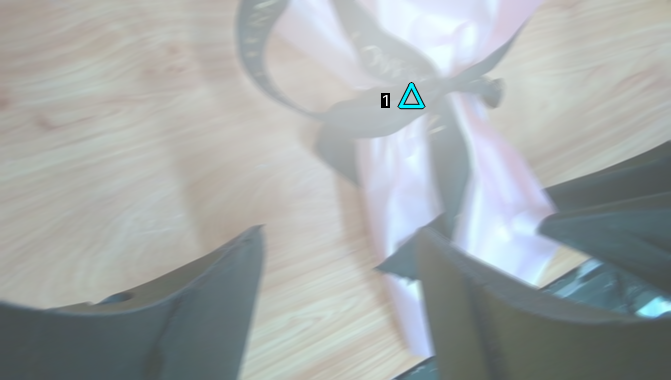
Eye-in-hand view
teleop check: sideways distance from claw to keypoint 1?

Right: 38 mm

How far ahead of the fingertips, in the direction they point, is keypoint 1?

75 mm

